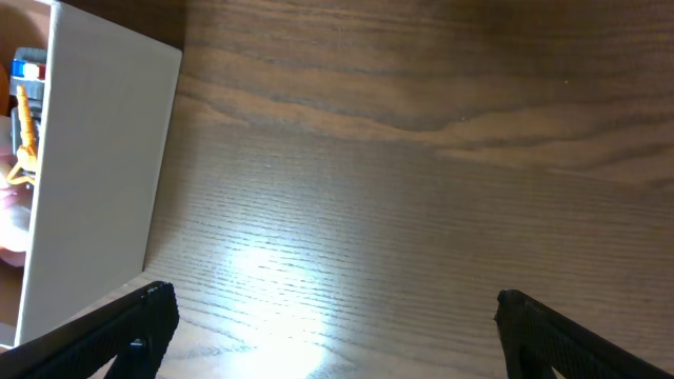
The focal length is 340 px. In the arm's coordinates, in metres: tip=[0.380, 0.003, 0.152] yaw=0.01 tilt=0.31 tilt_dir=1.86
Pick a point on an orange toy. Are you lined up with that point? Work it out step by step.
Orange toy: at (26, 153)
Spot straight below the gripper: (354, 205)
Offset right in the picture ≈ -0.189 m
Offset up in the picture ≈ 0.041 m
Picture right, in the arm's axes = (cos(yaw), sin(yaw)) = (cos(0.01), sin(0.01)) = (1.000, 0.010)
Picture up, in the arm's axes = (-sin(yaw), cos(yaw)) = (-0.010, 1.000)
Move = offset right × picture right + offset up × picture up = -0.189 × (1.000, 0.010) + 0.041 × (-0.010, 1.000) = (-0.189, 0.039) m
New position = tip + move = (0.380, 0.003) + (-0.189, 0.039) = (0.191, 0.042) m
Length of the move = √((-0.189)² + 0.039²) = 0.193 m
Lined up (within 0.02 m)? 0.193 ≥ 0.02, so no
